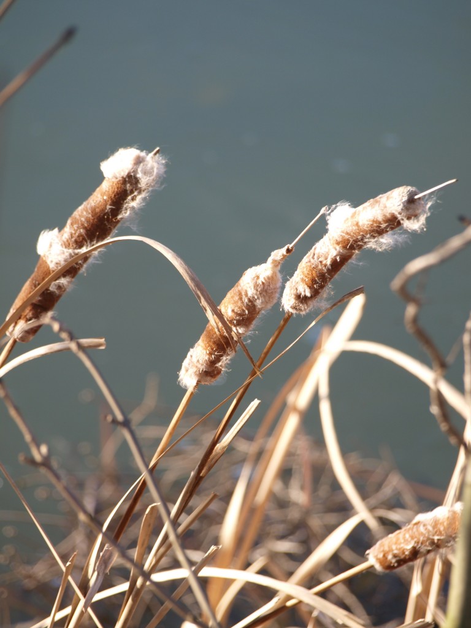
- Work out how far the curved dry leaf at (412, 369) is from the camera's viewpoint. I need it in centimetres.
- Around 60.9 cm.
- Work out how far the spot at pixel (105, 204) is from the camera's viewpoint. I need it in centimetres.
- Around 48.4 cm.
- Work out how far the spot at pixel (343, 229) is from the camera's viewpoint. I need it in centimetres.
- Around 44.6 cm.
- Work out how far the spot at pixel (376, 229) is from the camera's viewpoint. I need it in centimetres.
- Around 43.6 cm.
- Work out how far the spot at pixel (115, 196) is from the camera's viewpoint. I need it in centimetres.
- Around 48.0 cm.
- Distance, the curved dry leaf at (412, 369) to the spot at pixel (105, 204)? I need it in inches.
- Around 10.8 in.
